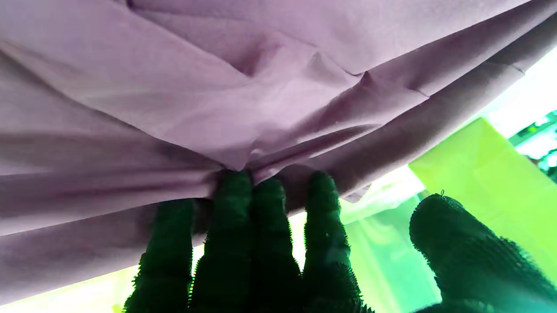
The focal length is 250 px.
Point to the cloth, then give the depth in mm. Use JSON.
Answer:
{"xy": [260, 84], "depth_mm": 87}

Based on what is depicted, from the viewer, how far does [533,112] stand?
0.471 m

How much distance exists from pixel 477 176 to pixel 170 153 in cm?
36.7

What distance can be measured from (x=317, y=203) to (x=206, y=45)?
84 millimetres

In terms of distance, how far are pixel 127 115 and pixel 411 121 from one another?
157mm

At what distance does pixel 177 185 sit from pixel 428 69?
134 millimetres

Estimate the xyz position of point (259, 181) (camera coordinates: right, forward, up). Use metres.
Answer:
(-0.010, 0.126, -0.013)

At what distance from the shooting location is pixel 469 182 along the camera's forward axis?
31.9cm

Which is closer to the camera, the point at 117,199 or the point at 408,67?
the point at 117,199

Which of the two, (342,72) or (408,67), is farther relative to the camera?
(408,67)

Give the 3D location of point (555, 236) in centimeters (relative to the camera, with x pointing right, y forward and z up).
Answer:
(30.4, 26.6, -8.7)

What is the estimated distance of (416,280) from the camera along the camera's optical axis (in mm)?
692

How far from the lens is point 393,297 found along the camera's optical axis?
24.62 inches

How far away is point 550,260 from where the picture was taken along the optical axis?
270 mm

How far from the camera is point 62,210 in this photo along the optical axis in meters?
0.088

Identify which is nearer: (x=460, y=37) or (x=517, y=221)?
(x=460, y=37)

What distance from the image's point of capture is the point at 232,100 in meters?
0.088

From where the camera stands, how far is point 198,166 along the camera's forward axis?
0.108 meters
